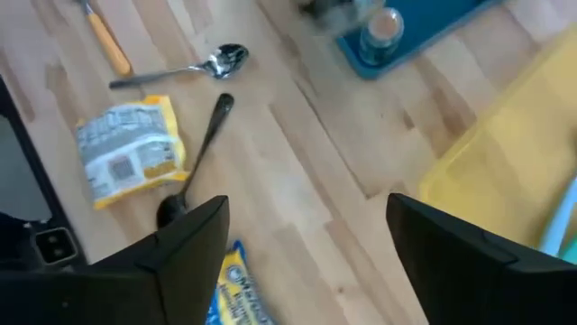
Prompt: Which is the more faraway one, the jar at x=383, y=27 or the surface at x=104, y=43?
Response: the surface at x=104, y=43

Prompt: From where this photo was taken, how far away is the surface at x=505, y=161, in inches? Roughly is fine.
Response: approx. 12 inches

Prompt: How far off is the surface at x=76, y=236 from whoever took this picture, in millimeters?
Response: approx. 395 millimeters

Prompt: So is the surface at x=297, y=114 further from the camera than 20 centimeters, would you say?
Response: yes

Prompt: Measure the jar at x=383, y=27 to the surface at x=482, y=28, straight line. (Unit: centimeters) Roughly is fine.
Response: approx. 13 centimeters

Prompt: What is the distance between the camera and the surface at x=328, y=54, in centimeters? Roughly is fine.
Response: approx. 34 centimeters

